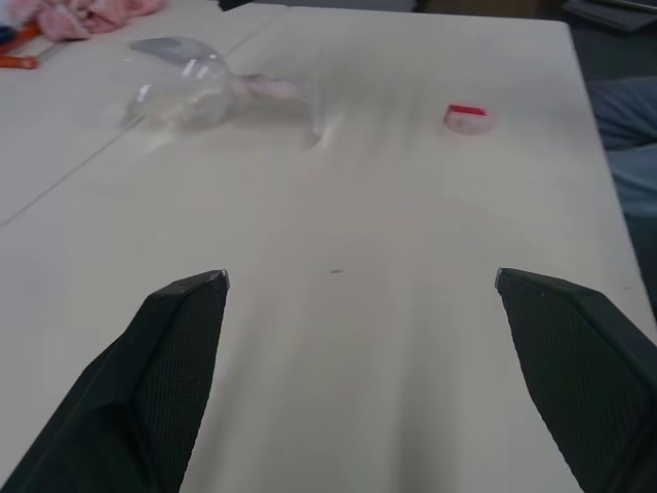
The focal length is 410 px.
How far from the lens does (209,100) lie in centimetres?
35.2

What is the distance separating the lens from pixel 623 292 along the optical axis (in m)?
0.216

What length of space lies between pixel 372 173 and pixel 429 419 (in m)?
0.183

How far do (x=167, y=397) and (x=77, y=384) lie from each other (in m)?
0.013

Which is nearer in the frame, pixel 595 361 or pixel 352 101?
pixel 595 361

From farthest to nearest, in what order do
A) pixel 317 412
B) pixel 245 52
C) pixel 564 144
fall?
pixel 245 52, pixel 564 144, pixel 317 412

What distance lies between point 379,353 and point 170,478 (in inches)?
5.24

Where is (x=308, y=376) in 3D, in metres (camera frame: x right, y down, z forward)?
(-0.009, 0.057, 0.183)

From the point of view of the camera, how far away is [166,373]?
6.7cm

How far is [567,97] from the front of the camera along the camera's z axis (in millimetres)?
386

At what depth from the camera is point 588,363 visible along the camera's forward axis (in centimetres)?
6.9

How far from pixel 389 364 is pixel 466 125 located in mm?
243

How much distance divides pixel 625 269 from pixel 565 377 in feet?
0.647

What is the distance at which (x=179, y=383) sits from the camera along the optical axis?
2.78 inches

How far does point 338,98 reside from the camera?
0.392m

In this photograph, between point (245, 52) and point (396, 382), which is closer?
point (396, 382)

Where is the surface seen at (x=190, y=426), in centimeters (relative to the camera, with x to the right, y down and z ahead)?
(-2.6, 3.3, 7.5)

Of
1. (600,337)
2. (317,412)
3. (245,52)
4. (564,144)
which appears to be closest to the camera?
(600,337)

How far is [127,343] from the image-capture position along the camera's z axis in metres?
0.066

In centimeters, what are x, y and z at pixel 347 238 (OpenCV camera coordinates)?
(1.1, -0.7, 24.9)

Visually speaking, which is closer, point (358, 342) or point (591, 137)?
point (358, 342)

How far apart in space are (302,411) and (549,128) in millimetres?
313

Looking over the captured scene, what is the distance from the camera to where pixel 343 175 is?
29.8cm
